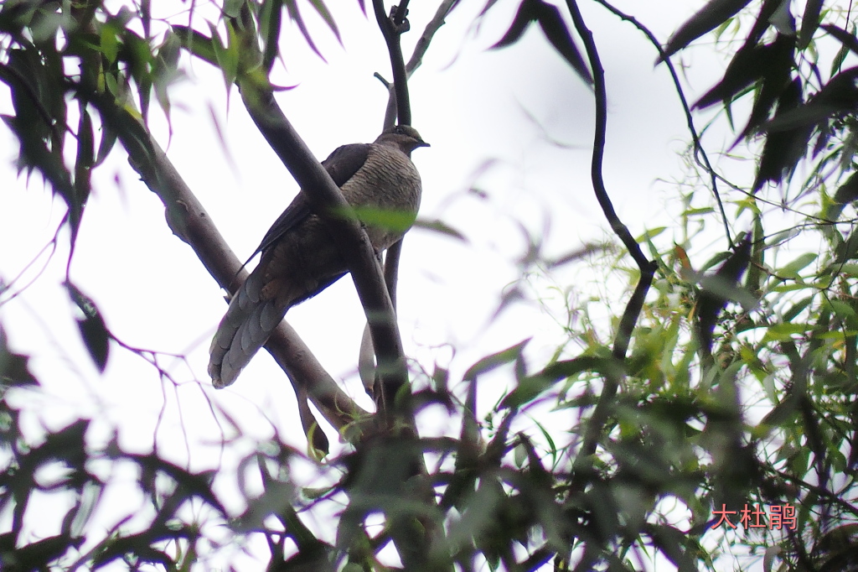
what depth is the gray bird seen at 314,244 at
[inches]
around 56.2 in
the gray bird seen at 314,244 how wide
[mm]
around 101 mm
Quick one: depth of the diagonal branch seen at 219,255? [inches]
around 52.9 in
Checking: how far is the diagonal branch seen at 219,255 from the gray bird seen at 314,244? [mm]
around 128 mm
